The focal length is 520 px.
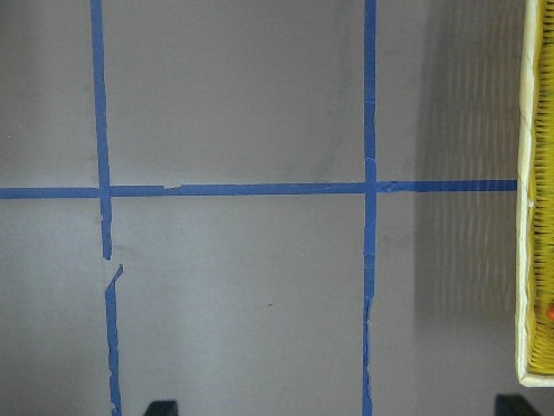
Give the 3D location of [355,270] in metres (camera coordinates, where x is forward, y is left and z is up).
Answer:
(0.478, -0.073, -0.058)

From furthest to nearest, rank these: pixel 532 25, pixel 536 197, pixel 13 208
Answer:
1. pixel 13 208
2. pixel 536 197
3. pixel 532 25

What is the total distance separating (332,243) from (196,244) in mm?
126

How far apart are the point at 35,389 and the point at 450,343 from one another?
40.3cm

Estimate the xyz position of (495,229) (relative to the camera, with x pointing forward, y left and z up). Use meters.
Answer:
(0.468, -0.200, -0.020)

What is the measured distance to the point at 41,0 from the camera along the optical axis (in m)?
0.467

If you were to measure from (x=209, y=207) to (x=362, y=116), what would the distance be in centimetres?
16.1

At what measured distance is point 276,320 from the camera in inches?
19.18

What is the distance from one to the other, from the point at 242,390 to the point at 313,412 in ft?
0.233

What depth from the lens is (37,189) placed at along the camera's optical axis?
48.5 centimetres

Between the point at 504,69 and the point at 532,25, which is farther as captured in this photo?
the point at 504,69

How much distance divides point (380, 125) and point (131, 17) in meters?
0.239

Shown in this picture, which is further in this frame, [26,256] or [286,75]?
[26,256]

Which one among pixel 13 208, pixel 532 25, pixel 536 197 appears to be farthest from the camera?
pixel 13 208

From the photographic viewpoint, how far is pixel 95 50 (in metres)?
0.469

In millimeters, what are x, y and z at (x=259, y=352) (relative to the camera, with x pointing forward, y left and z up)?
(491, 16, -138)

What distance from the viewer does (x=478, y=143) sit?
0.460 metres

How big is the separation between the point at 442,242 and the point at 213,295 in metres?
0.218

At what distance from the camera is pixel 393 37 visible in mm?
454

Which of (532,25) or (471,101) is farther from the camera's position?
(471,101)

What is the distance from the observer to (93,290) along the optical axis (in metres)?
0.493

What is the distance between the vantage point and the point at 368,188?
1.541 feet

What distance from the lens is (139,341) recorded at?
49.6 centimetres
